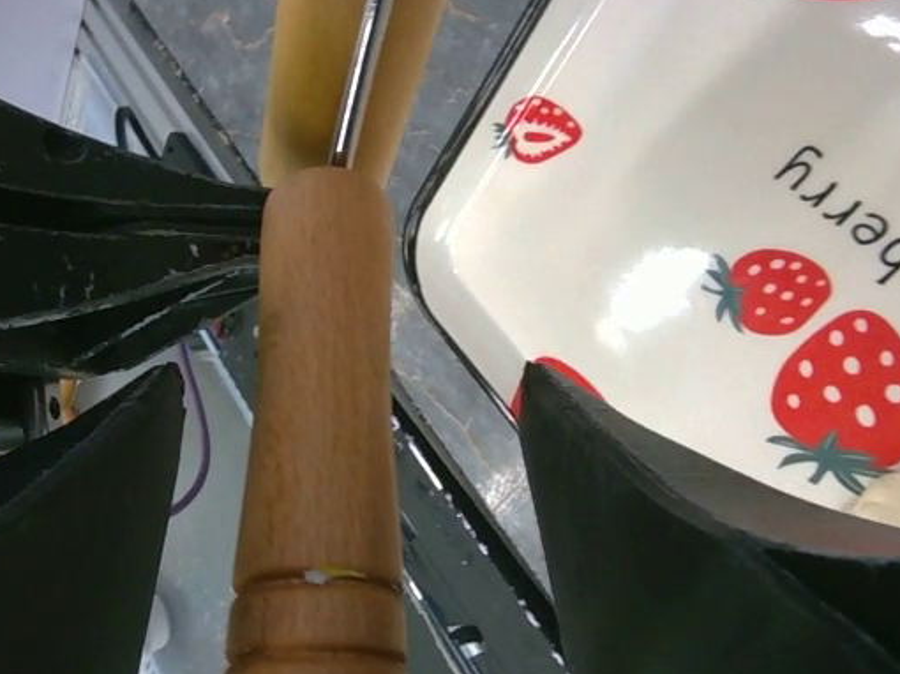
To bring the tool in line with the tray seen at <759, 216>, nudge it right.
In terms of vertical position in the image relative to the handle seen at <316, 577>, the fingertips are further up.
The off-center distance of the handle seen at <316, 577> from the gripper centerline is 0.005 metres to the left.
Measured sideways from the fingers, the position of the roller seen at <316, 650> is 0.005 metres to the left.
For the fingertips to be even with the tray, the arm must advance 0.117 metres.
